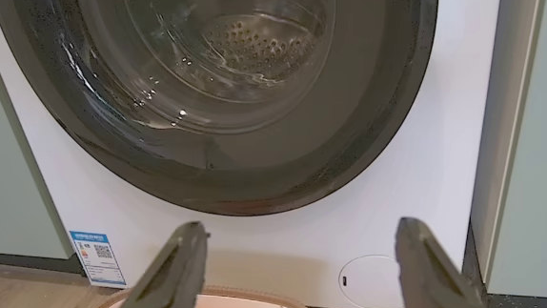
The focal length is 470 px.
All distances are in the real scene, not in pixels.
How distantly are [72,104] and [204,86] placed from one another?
0.164 m

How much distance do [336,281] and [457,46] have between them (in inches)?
14.60

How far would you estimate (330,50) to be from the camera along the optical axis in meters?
0.476

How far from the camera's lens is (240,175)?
1.854 feet

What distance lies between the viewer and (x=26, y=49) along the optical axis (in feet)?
1.832

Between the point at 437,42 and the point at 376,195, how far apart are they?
20.1cm

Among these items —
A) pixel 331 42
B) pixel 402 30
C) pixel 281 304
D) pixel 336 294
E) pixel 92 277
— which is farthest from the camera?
pixel 92 277

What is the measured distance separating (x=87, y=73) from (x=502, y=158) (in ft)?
1.654

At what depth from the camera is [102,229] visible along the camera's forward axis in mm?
727

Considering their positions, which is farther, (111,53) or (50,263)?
(50,263)

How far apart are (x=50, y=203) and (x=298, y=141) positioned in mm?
434

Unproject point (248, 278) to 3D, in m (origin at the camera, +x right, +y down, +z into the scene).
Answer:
(-0.038, 0.192, 0.708)

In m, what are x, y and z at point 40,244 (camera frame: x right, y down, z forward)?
(-0.386, 0.152, 0.788)

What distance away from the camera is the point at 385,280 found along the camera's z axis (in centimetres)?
64.6

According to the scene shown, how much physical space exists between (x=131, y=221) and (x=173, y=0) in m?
0.337

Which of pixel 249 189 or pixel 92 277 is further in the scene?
pixel 92 277

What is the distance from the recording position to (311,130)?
0.517 meters

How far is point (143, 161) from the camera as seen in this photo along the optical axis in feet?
1.955

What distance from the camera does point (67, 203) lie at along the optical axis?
28.21 inches

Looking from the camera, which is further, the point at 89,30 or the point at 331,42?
the point at 89,30

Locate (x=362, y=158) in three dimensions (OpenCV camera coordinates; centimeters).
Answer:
(9.6, 0.7, 49.6)

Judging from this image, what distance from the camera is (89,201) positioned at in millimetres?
703

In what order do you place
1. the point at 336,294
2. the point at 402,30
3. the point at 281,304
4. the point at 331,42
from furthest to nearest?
the point at 336,294, the point at 281,304, the point at 331,42, the point at 402,30
